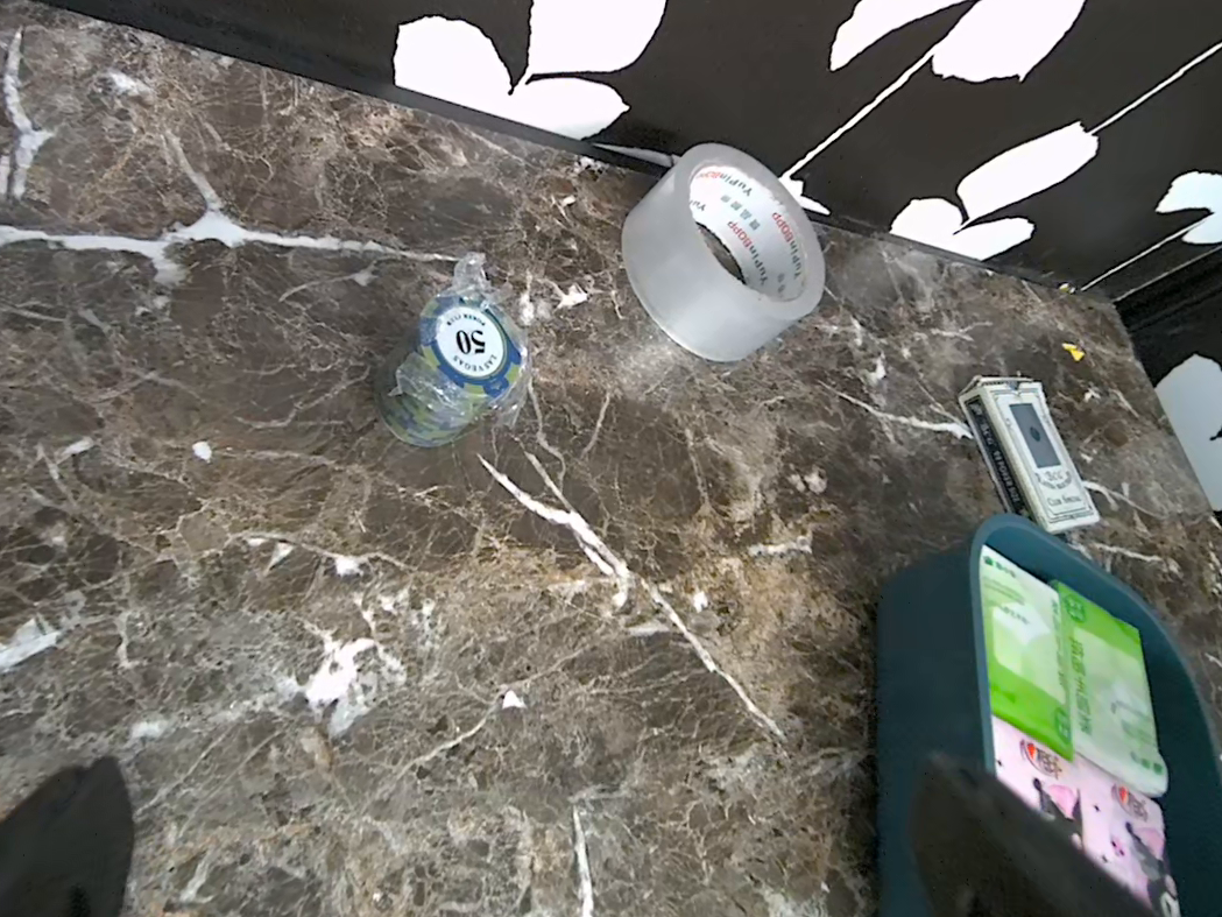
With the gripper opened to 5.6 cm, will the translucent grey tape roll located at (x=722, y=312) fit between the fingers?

No

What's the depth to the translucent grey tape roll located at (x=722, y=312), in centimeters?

38.5

